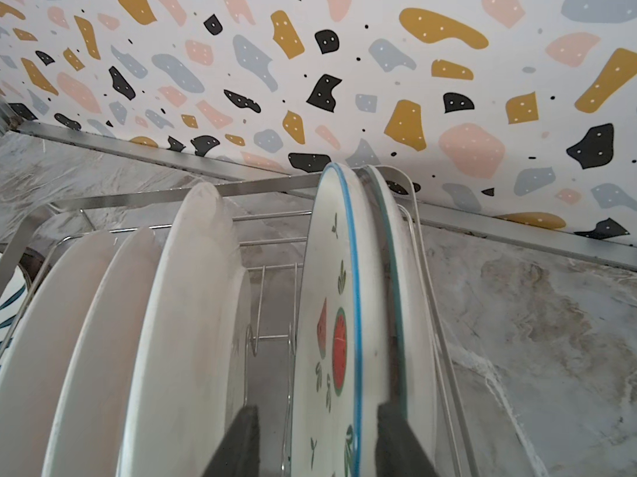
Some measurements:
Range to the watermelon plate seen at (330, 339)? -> Estimated at 196 mm.
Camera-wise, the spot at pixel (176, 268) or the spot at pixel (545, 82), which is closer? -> Should be the spot at pixel (176, 268).
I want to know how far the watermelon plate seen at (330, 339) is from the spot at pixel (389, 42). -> Roughly 229 mm in a straight line.
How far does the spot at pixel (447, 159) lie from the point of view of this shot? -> The spot at pixel (447, 159) sits about 376 mm away.
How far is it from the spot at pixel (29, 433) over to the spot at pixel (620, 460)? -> Close to 338 mm.
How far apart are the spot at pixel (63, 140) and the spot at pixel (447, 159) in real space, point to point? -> Roughly 545 mm in a straight line.
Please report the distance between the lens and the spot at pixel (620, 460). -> Close to 269 mm.
